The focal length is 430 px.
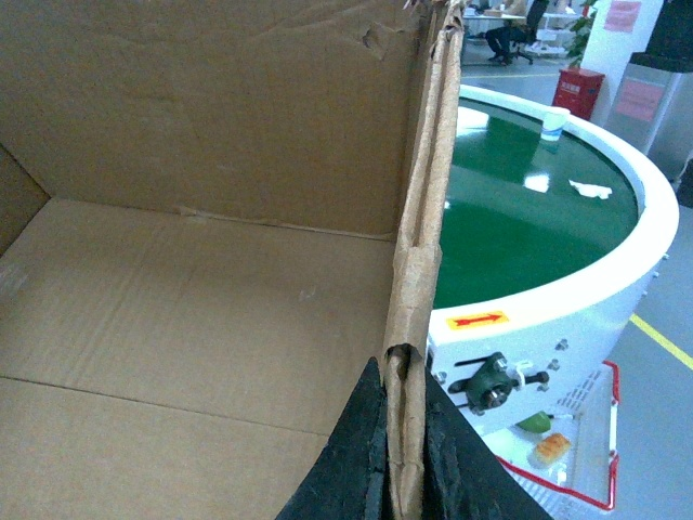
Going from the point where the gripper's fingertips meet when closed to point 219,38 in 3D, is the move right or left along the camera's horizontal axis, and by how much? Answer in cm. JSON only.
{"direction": "left", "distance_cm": 7.6}

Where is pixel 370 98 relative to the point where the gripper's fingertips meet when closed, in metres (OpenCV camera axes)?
(0.001, -0.115, 0.131)

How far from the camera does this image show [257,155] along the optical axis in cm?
28.2

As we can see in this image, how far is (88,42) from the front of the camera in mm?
231

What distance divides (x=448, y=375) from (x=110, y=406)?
396 millimetres

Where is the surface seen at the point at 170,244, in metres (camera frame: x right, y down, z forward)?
(-0.141, -0.020, 0.337)

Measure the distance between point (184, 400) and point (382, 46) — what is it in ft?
0.755

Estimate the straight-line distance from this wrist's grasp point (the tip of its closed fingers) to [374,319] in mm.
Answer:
196

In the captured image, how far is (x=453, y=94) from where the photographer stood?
0.124 meters

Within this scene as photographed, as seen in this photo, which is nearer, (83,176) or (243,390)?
(243,390)

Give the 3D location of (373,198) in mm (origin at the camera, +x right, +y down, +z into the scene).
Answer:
(14, -49, 299)

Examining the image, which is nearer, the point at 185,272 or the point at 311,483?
the point at 311,483

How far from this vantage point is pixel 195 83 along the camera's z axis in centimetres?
24.2

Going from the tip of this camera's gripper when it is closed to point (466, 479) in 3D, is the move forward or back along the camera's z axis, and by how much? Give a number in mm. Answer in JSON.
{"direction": "back", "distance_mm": 37}

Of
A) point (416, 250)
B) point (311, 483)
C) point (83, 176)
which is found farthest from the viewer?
point (83, 176)

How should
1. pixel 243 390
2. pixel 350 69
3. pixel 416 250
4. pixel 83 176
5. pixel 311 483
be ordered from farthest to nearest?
pixel 83 176
pixel 243 390
pixel 350 69
pixel 416 250
pixel 311 483

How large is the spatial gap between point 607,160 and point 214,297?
119.4cm

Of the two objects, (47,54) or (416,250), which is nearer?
(416,250)

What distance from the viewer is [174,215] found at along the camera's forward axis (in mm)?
352

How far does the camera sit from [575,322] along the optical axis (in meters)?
0.603

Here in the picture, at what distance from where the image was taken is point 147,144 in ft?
0.952

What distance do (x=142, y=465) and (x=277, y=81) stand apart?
8.94 inches

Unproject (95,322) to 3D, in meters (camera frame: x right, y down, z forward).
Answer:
(-0.178, 0.037, 0.300)

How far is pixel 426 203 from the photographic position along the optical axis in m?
0.107

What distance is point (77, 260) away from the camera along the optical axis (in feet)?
1.084

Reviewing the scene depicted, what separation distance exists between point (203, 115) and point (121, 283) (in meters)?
0.143

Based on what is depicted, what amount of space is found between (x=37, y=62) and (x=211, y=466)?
0.250m
